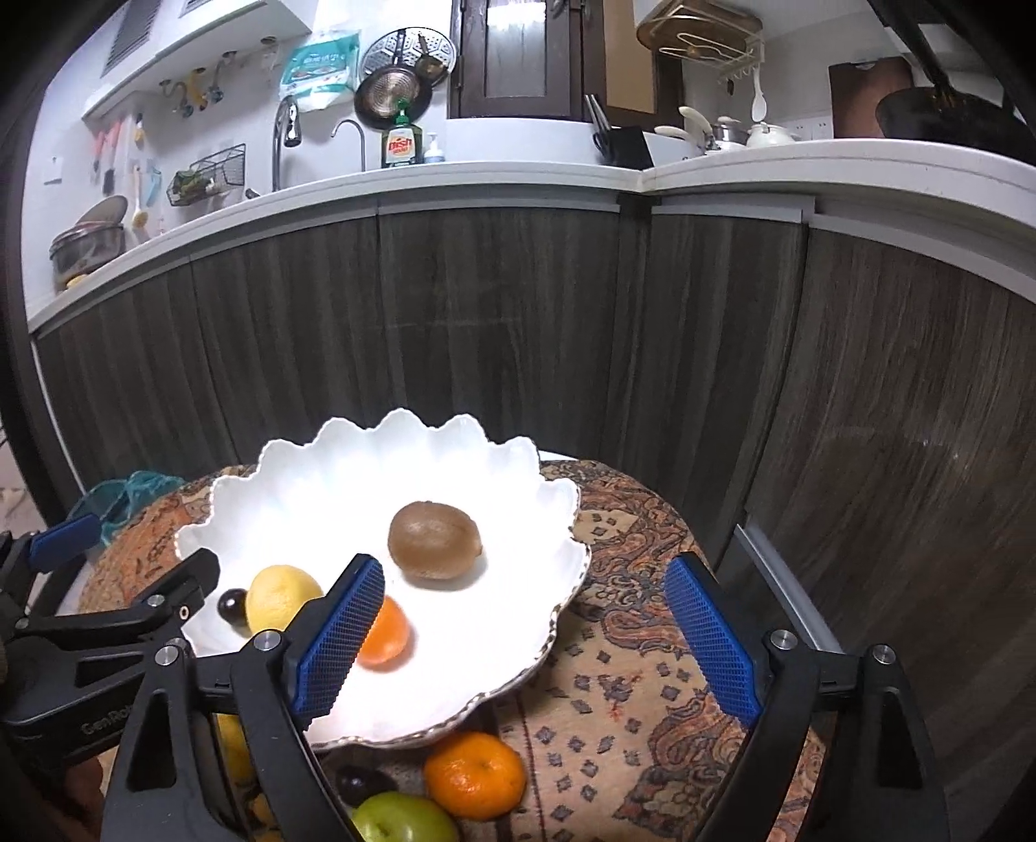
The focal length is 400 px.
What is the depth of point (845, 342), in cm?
23.6
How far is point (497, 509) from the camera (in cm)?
30.6
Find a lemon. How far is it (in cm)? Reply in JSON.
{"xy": [279, 596], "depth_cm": 18.5}
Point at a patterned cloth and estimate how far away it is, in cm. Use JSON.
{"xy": [647, 648], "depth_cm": 22.2}
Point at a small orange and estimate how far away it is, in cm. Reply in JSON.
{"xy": [388, 633], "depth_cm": 19.6}
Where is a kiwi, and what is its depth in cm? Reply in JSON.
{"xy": [435, 539], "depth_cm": 24.5}
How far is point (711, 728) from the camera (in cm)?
16.7
